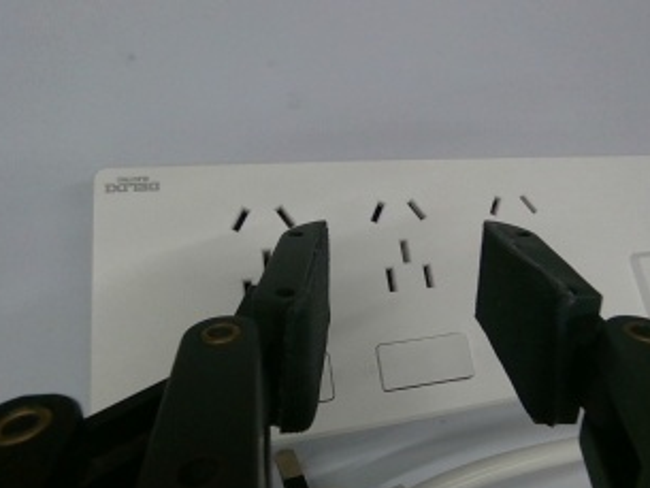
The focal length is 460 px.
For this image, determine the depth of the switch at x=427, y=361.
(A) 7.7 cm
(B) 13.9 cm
B
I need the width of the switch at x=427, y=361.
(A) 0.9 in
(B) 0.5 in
B
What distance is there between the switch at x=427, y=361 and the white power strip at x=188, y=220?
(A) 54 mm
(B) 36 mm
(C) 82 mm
C
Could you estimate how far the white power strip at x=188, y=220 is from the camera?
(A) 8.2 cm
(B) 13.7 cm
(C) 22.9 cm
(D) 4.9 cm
B
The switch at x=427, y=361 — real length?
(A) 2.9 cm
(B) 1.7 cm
A
